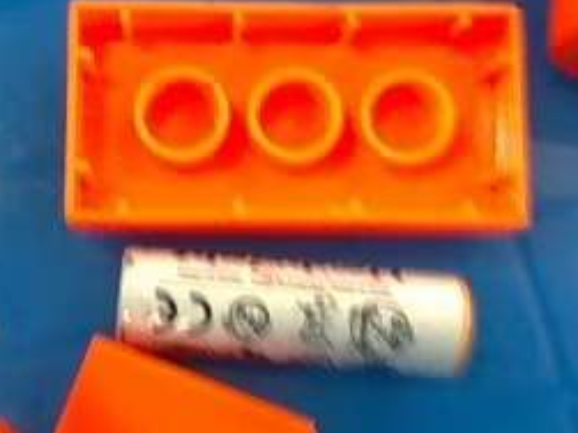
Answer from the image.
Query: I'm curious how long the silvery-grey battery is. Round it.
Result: 5 centimeters
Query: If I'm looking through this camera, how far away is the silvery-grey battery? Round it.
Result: 12 centimeters
